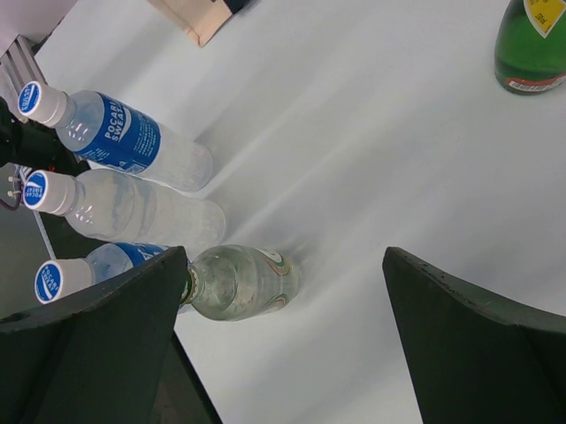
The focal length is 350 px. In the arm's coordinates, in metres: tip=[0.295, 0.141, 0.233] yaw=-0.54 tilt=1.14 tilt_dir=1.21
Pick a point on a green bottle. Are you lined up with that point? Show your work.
Green bottle: pixel (531, 39)
Spot straight below the gripper: (364, 274)
Error right in the image ≈ 0.143 m
Error up in the image ≈ 0.160 m
Image right, in the arm's axes = (cos(yaw), sin(yaw)) = (cos(-0.54), sin(-0.54)) = (0.858, -0.514)
Image up, in the arm's axes = (-sin(yaw), cos(yaw)) = (0.514, 0.858)
Move = error right × image right + error up × image up = 0.143 × (0.858, -0.514) + 0.160 × (0.514, 0.858) = (0.205, 0.064) m
New position = tip + move = (0.295, 0.141) + (0.205, 0.064) = (0.500, 0.205) m
Distance to move = √(0.205² + 0.064²) = 0.215 m
Lined up (within 0.02 m)? 0.215 ≥ 0.02, so no
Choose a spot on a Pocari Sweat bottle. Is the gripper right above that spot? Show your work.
Pocari Sweat bottle: pixel (109, 132)
Spot straight below the gripper: (364, 274)
Error right in the image ≈ -0.193 m
Error up in the image ≈ 0.121 m
Image right, in the arm's axes = (cos(yaw), sin(yaw)) = (cos(-0.54), sin(-0.54)) = (0.858, -0.514)
Image up, in the arm's axes = (-sin(yaw), cos(yaw)) = (0.514, 0.858)
Move = error right × image right + error up × image up = -0.193 × (0.858, -0.514) + 0.121 × (0.514, 0.858) = (-0.103, 0.203) m
New position = tip + move = (0.295, 0.141) + (-0.103, 0.203) = (0.192, 0.344) m
Distance to move = √((-0.103)² + 0.203²) = 0.228 m
Lined up (within 0.02 m)? 0.228 ≥ 0.02, so no
